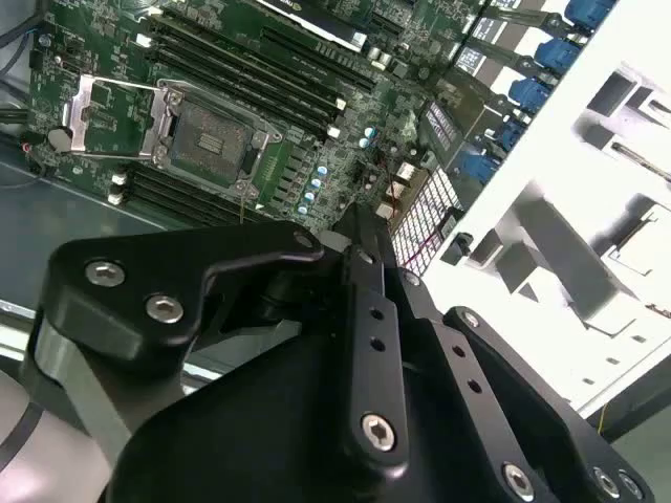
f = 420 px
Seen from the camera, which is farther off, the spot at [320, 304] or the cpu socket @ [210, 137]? The cpu socket @ [210, 137]
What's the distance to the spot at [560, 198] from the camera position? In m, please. 0.370 m
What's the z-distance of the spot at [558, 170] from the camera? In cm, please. 35.7 cm
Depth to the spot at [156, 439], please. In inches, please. 2.2 in
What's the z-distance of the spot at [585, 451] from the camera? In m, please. 0.081 m
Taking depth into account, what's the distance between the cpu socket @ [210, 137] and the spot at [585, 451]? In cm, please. 32.5 cm
